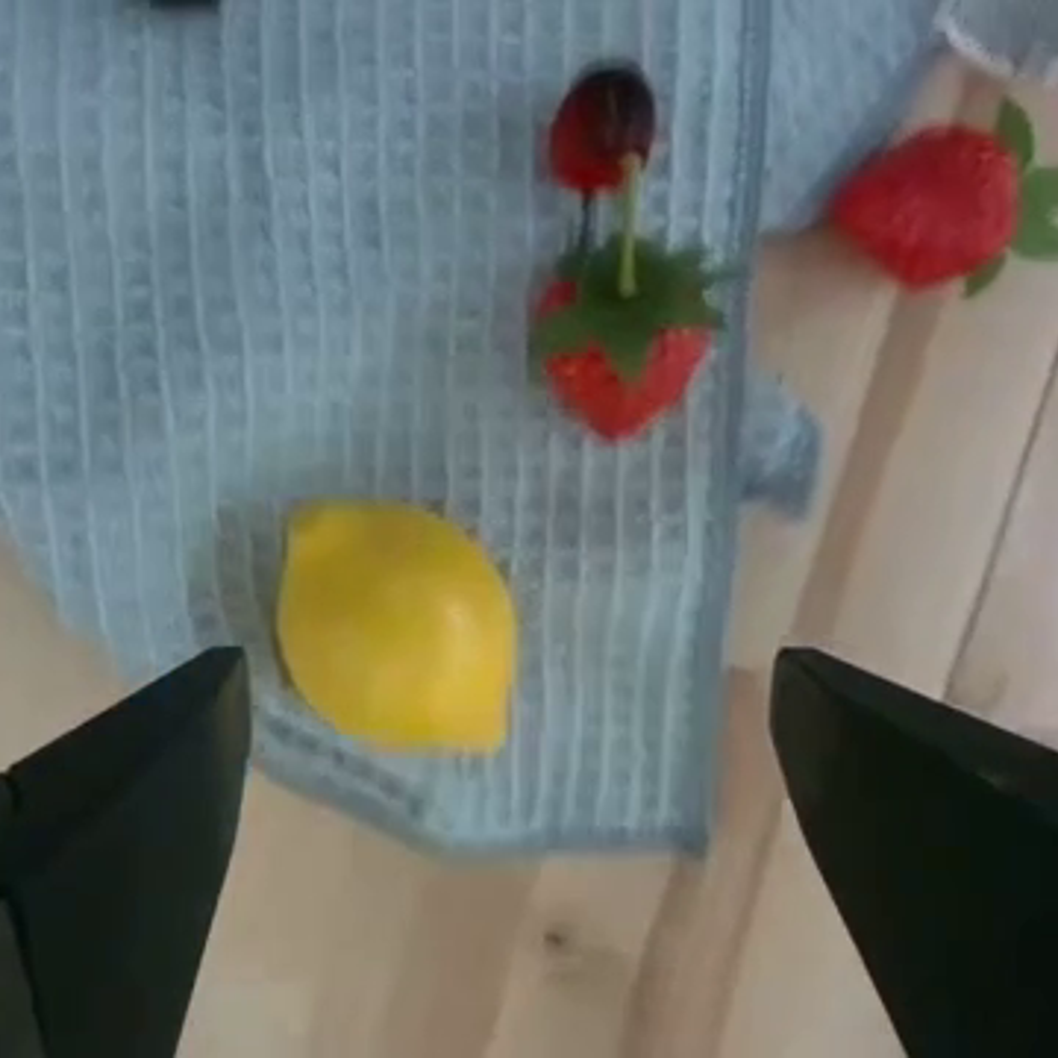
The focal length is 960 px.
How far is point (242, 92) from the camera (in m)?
0.174
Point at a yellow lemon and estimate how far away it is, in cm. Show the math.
Position in the image: (398, 621)
Endpoints: (391, 748), (402, 507)
Size in pixels = sqrt((402 - 391)**2 + (748 - 507)**2) = 241 px
Actual size ~ 4.4 cm
Depth = focal length * actual size / size in pixels = 960 * 4.4 / 241 = 17.5 cm
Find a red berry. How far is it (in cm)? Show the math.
Position in the image: (927, 207)
Endpoints: (894, 148), (974, 267)
Size in pixels = sqrt((974 - 894)**2 + (267 - 148)**2) = 143 px
Actual size ~ 2.8 cm
Depth = focal length * actual size / size in pixels = 960 * 2.8 / 143 = 18.8 cm
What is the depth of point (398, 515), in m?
0.177
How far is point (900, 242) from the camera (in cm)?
18.8
